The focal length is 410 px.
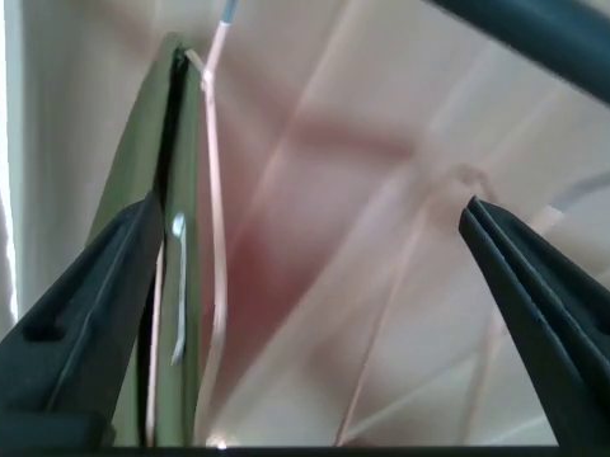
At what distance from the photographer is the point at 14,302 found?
2.053 feet

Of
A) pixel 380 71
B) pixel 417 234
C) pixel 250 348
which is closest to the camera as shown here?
pixel 380 71

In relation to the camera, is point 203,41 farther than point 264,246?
No

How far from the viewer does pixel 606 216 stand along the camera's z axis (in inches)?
16.12

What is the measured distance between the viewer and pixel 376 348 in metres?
0.615

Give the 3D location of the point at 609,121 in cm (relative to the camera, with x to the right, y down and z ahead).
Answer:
(24.9, -8.8, 34.4)

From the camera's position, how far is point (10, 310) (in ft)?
2.101

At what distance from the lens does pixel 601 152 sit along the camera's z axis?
365 mm

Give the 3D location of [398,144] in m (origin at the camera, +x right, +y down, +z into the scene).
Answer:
(0.084, -0.075, 0.371)

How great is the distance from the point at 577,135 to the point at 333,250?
0.840ft

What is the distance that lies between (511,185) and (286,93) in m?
0.230

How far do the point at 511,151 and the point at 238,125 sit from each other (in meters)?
0.247

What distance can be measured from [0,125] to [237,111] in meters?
0.248

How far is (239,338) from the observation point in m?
0.627

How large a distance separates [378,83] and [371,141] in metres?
0.056

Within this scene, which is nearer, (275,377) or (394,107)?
(394,107)

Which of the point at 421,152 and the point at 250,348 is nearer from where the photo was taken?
the point at 421,152

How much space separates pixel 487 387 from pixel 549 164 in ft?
1.425

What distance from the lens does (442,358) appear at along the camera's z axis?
2.009 ft

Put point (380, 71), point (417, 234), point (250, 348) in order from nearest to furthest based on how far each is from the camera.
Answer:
point (380, 71), point (417, 234), point (250, 348)

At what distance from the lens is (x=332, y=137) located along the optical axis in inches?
14.70

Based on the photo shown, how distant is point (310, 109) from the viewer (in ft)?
1.167

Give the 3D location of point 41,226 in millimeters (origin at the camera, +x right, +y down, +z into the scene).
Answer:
(-334, -2, 501)
